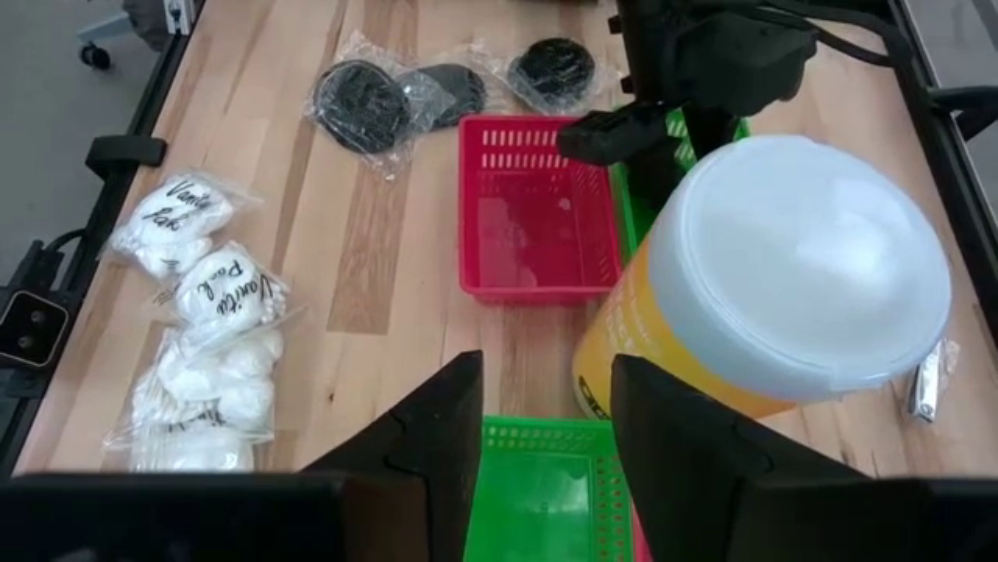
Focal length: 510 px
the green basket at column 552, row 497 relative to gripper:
Right: 2.5 centimeters / down: 20.2 centimeters / forward: 17.5 centimeters.
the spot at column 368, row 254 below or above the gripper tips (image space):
Above.
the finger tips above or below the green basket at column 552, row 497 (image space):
Above.
